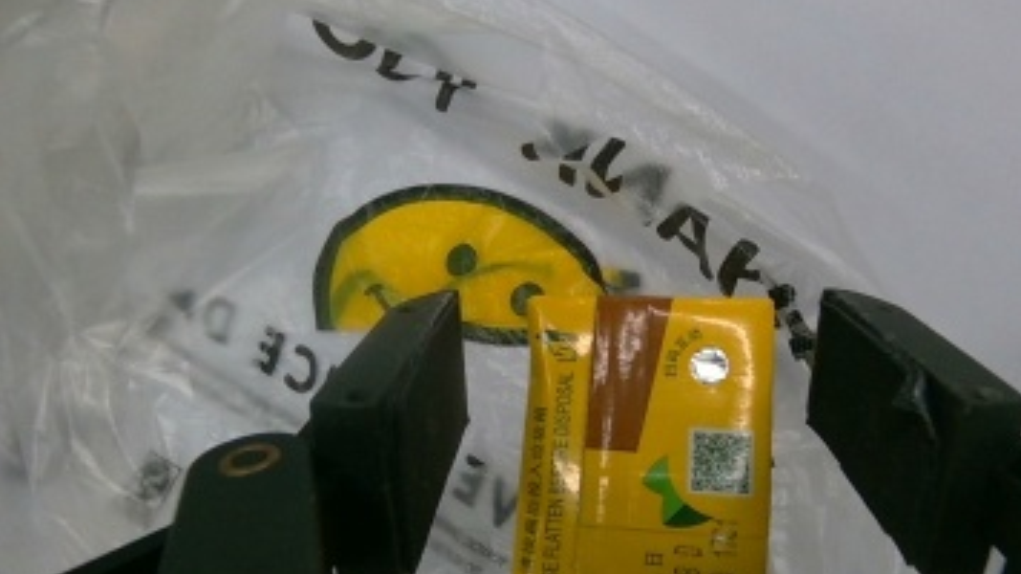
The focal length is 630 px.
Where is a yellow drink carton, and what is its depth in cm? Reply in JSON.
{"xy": [643, 532], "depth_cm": 9.6}
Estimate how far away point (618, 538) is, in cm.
9.6
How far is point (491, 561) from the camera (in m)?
0.198
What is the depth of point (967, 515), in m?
0.074
